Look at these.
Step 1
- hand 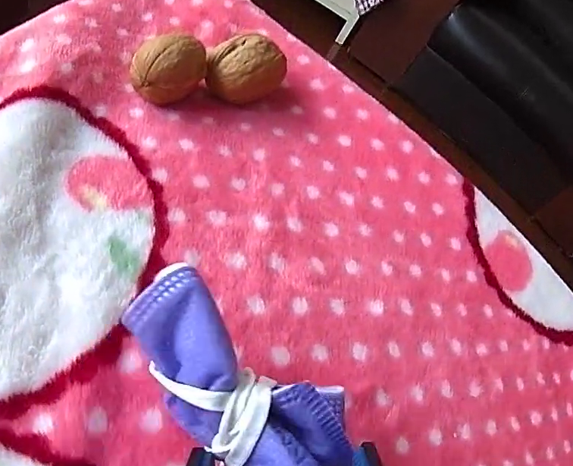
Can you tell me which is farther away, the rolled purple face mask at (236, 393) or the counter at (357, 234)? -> counter
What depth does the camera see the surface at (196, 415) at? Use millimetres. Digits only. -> 117
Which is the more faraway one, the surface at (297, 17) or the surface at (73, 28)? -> surface at (297, 17)
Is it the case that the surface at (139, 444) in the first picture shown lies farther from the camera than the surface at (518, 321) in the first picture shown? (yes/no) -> no
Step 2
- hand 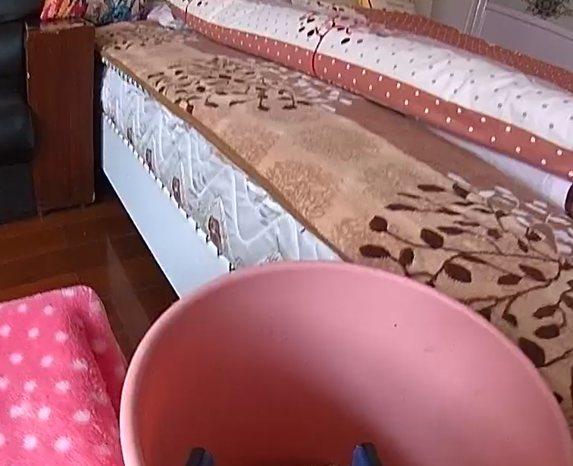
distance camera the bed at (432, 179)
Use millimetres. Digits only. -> 489
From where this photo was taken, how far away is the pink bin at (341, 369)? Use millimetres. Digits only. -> 308
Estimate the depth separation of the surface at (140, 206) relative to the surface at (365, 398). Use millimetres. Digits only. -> 697
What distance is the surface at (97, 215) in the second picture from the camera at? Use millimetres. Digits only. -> 1259
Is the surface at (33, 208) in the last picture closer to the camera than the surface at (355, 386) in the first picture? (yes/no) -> no
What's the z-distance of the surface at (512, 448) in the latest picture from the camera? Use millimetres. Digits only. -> 225
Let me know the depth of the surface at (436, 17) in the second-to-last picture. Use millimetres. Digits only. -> 1095
